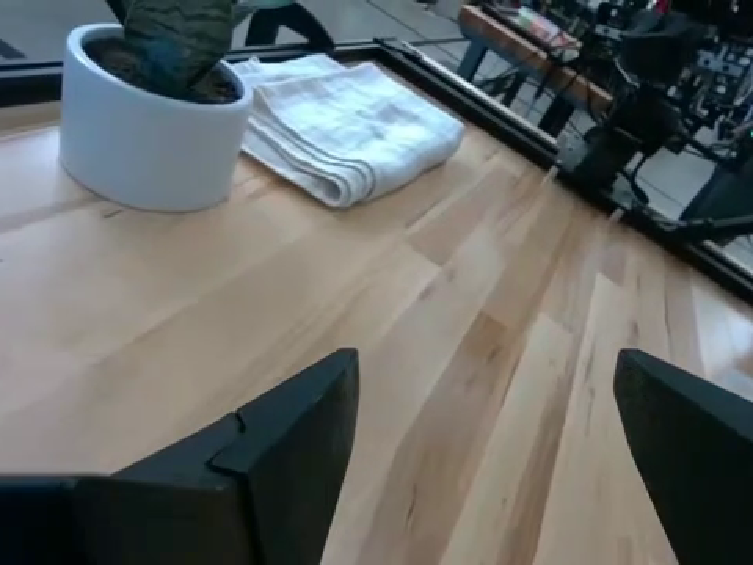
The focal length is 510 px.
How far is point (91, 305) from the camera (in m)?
0.24
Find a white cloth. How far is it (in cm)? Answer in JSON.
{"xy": [345, 132], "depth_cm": 45.8}
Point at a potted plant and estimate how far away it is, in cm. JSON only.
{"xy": [157, 101], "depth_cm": 26.8}
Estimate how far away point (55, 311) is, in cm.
23.4
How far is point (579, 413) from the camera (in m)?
0.36
